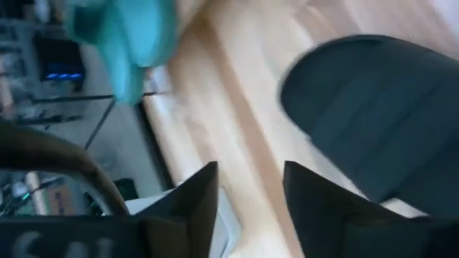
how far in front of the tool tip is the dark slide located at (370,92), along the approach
0.05 meters.
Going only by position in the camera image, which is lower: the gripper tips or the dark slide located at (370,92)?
The gripper tips.
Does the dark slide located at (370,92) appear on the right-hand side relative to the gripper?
Yep.
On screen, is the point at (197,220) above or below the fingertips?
Below.
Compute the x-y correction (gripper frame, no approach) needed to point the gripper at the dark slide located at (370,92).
Right by 0.08 meters and up by 0.03 meters.
